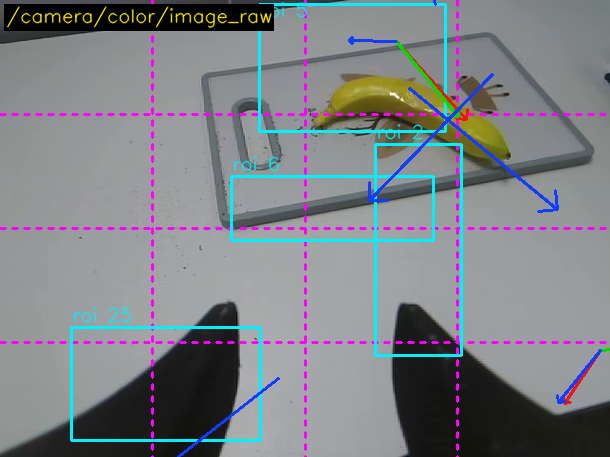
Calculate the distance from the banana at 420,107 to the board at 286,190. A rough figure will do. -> 150mm
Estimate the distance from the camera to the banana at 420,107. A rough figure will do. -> 439mm
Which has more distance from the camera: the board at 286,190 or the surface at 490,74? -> the surface at 490,74
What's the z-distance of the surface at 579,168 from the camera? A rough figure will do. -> 429mm
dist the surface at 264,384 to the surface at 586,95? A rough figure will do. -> 435mm
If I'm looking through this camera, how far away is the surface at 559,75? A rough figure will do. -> 514mm
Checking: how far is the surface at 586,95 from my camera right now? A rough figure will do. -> 491mm
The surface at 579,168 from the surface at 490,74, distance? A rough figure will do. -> 146mm
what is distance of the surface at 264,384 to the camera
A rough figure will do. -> 316mm
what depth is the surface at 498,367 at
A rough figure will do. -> 319mm
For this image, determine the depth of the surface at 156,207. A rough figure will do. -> 417mm
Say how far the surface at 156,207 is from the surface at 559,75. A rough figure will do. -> 443mm
